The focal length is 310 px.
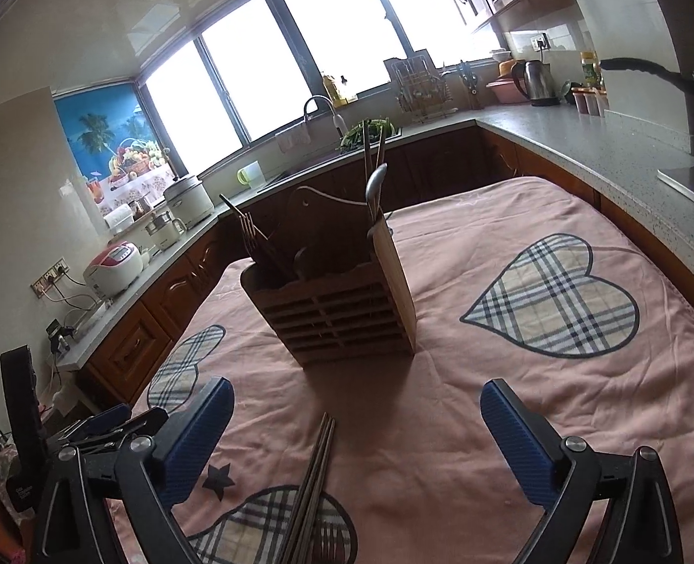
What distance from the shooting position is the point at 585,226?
327mm

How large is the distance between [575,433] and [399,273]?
0.227 metres

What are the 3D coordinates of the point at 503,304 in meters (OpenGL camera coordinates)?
(0.173, -0.023, -0.306)

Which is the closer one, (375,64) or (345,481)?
(345,481)

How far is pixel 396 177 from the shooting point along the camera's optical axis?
1343 mm

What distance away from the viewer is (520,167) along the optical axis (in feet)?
2.557

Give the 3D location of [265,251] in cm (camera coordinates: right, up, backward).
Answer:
(-9.3, 3.5, -33.8)

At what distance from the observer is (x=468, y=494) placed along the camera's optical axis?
0.164 metres

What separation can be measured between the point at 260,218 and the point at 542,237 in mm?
1440

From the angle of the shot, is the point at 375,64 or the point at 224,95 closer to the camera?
the point at 375,64

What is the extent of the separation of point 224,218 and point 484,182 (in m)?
1.375

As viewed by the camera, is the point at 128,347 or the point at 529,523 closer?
the point at 529,523

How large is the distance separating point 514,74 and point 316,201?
1.393 metres

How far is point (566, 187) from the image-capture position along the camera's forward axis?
0.497 meters

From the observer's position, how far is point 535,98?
0.999 metres

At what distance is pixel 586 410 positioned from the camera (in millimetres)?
164

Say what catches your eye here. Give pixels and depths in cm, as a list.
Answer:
- fork [332, 547]: 16.6 cm

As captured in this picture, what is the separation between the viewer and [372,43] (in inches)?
61.18
